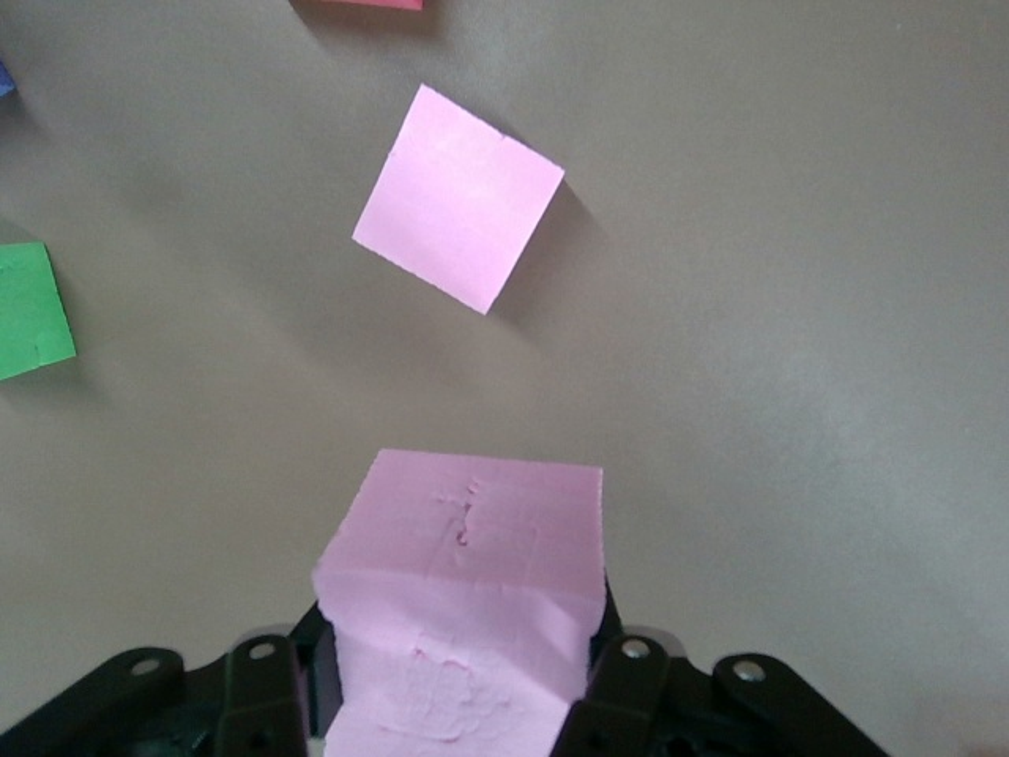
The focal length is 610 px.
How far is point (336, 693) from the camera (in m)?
0.133
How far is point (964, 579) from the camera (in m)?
0.324
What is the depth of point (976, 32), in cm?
25.0
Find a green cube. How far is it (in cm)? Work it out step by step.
Pixel: (30, 311)
Edge pixels: (38, 242), (38, 368)
Size in pixels = 368 - 242 = 126 px
Real size ≈ 6.4 cm
Depth = focal length · real size / size in pixels = 610 · 6.4 / 126 = 31.0 cm
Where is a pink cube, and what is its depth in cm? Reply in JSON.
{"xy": [465, 546], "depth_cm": 13.9}
